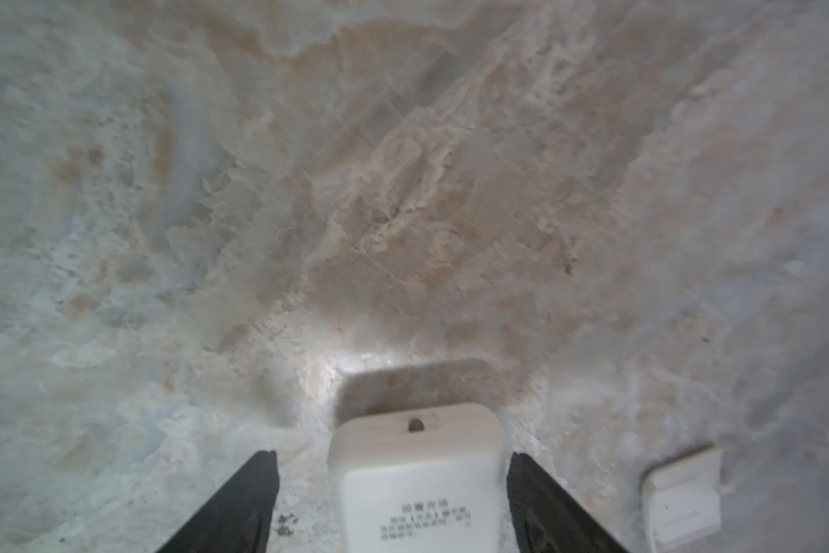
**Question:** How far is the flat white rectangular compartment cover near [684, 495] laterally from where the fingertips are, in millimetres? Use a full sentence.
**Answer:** The sideways correction needed to align the end effector with the flat white rectangular compartment cover near [684, 495] is 123 mm to the right.

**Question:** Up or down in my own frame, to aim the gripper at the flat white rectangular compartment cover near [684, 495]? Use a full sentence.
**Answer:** In gripper coordinates, pointing straight at the flat white rectangular compartment cover near [684, 495] requires the gripper to move down.

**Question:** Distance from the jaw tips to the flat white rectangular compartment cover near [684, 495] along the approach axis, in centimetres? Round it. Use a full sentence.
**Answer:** Only counting the approach direction, the flat white rectangular compartment cover near [684, 495] is forward of the fingertip plane by 2 cm.

